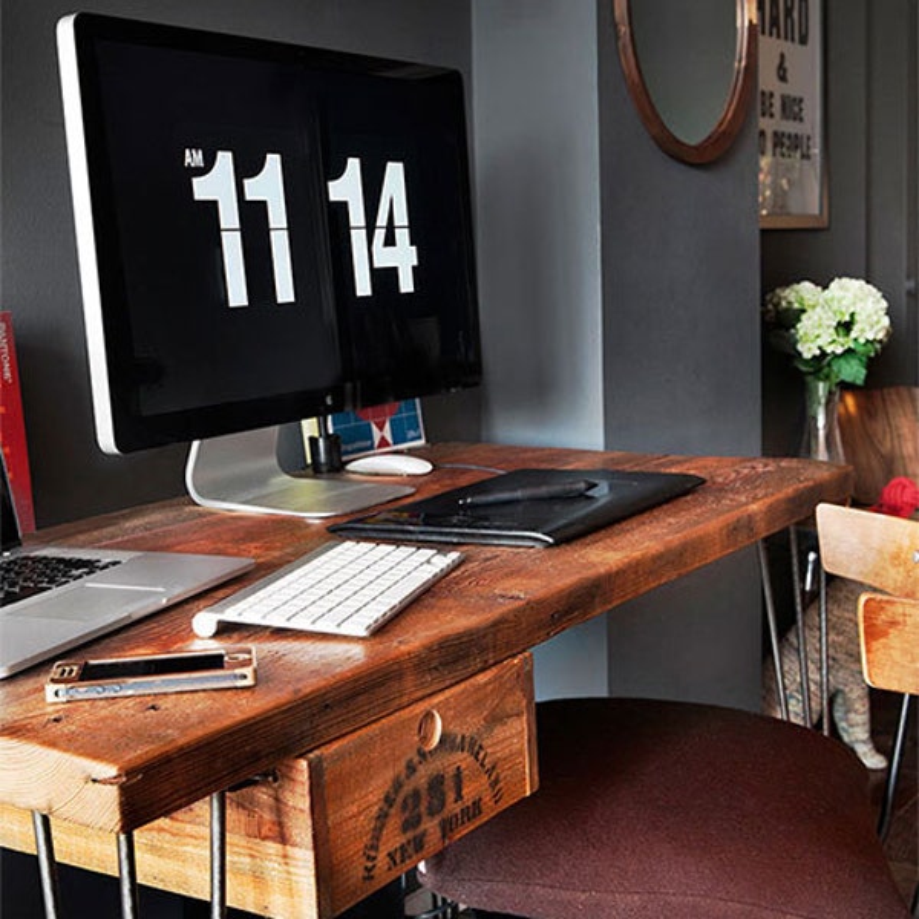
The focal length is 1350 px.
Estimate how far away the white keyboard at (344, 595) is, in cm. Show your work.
Edges: (191, 629), (464, 558)
True span parallel to the image plane: about 21.9 cm
Apparent span = sqrt((464 - 191)^2 + (629 - 558)^2) = 282 px
Depth = focal length * true span / apparent span = 1350 * 21.9 / 282 = 104.8 cm
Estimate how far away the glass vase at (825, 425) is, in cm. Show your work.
Edges: (826, 381), (822, 461)
True span parallel to the image plane: about 17.5 cm
Apparent span = sqrt((826 - 822)^2 + (461 - 381)^2) = 80 px
Depth = focal length * true span / apparent span = 1350 * 17.5 / 80 = 295.3 cm
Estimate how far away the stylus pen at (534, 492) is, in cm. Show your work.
Edges: (457, 502), (594, 487)
True span parallel to the image plane: about 14.9 cm
Apparent span = sqrt((594 - 457)^2 + (502 - 487)^2) = 138 px
Depth = focal length * true span / apparent span = 1350 * 14.9 / 138 = 145.8 cm
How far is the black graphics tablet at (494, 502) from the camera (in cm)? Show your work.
Edges: (332, 532), (702, 478)
True span parallel to the image plane: about 39.3 cm
Apparent span = sqrt((702 - 332)^2 + (532 - 478)^2) = 374 px
Depth = focal length * true span / apparent span = 1350 * 39.3 / 374 = 141.9 cm
